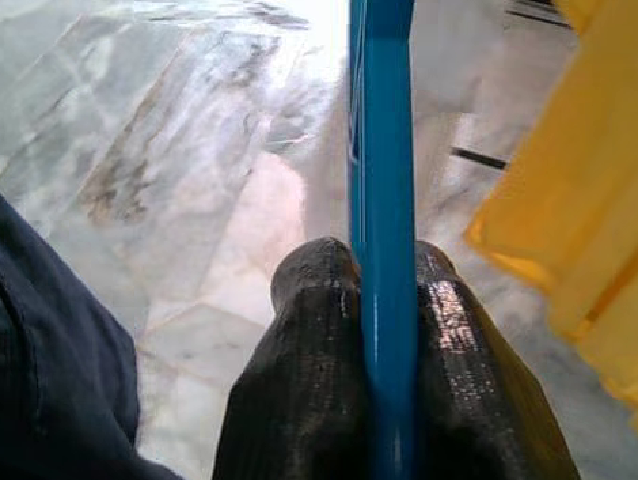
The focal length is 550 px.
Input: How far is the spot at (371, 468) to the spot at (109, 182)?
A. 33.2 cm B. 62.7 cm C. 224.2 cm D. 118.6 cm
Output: D
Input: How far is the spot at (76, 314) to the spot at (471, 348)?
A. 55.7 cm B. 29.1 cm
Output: B
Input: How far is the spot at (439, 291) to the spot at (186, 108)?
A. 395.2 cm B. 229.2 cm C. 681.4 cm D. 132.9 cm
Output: D
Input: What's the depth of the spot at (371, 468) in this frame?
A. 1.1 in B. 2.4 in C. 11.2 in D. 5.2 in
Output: B
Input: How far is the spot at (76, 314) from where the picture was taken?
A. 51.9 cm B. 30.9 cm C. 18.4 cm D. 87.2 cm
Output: B
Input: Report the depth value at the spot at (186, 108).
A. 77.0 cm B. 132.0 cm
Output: B
